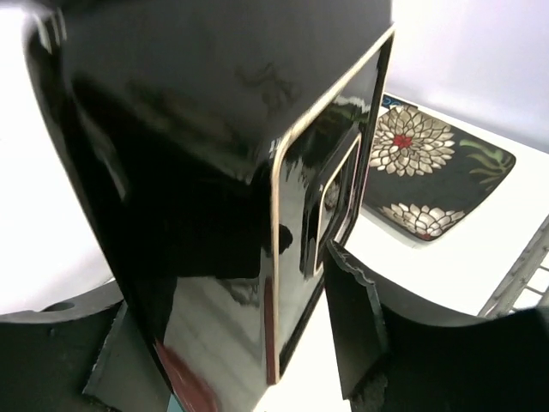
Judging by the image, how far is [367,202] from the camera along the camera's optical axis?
0.433 metres

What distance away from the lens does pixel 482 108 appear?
0.492 metres

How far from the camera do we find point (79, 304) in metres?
0.077

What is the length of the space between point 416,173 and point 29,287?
507mm

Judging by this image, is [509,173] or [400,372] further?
[509,173]

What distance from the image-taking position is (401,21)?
1.614ft

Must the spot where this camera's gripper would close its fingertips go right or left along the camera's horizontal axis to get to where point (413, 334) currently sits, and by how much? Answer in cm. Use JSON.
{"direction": "right", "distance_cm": 2.9}

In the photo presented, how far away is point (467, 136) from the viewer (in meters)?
0.468

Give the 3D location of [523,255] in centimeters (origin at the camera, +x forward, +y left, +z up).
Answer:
(37.2, -27.9, -5.0)

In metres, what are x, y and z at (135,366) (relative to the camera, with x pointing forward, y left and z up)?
(0.078, 0.033, -0.037)

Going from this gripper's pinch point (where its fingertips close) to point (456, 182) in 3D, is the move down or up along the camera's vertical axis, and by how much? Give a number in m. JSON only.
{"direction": "up", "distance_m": 0.054}

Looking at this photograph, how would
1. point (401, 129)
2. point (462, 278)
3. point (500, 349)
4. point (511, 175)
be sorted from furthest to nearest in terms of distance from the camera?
point (401, 129) > point (511, 175) > point (462, 278) > point (500, 349)

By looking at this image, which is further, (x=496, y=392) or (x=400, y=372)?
(x=400, y=372)

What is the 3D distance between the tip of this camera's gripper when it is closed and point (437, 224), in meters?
0.315

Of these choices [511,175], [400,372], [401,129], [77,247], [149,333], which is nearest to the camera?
[400,372]

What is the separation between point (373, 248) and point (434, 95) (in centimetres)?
29.4

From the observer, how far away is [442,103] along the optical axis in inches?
20.92

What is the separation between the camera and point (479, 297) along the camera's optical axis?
0.353 m

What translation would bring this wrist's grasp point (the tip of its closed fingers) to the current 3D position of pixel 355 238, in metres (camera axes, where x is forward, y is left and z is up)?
(0.268, -0.106, -0.017)

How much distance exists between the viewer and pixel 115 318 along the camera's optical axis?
69 millimetres

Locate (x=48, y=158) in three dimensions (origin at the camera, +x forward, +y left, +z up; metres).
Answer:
(0.335, 0.229, 0.053)

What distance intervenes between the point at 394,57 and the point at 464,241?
31.9 cm

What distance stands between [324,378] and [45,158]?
0.352 metres

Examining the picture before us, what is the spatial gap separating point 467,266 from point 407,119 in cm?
24.6

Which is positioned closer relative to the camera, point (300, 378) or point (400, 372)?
point (400, 372)

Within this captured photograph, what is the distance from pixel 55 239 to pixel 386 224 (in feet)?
1.303

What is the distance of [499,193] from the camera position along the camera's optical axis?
427mm
